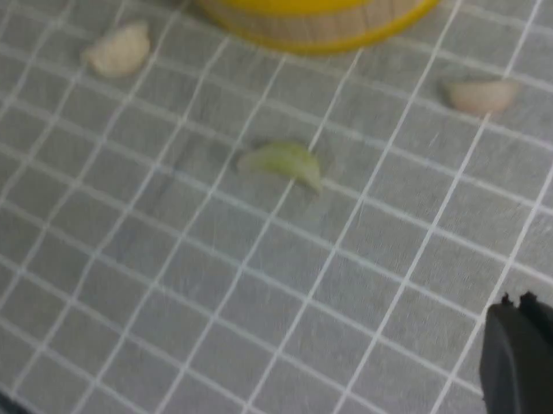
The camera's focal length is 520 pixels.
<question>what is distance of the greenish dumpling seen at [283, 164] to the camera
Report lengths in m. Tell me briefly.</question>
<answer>The greenish dumpling seen at [283, 164] is at a depth of 0.339 m.</answer>
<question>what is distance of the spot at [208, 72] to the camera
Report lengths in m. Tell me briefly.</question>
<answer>The spot at [208, 72] is at a depth of 0.388 m.</answer>
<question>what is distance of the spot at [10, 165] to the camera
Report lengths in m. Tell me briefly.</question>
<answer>The spot at [10, 165] is at a depth of 0.409 m.</answer>
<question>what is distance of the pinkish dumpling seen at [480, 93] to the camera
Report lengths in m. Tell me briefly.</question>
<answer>The pinkish dumpling seen at [480, 93] is at a depth of 0.327 m.</answer>
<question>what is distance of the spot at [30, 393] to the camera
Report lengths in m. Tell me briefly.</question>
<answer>The spot at [30, 393] is at a depth of 0.364 m.</answer>
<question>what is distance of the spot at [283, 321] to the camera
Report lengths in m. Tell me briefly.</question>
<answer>The spot at [283, 321] is at a depth of 0.331 m.</answer>
